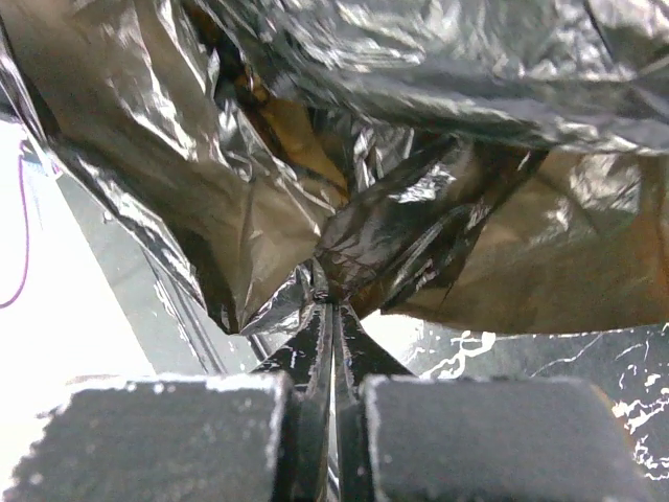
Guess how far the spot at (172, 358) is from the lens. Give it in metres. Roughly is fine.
0.46
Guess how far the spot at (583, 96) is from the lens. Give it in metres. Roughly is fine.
0.11
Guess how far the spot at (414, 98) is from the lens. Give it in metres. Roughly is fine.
0.12
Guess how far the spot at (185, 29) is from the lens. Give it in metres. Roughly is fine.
0.18
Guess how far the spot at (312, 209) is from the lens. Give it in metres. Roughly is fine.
0.16
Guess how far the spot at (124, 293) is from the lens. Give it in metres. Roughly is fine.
0.47
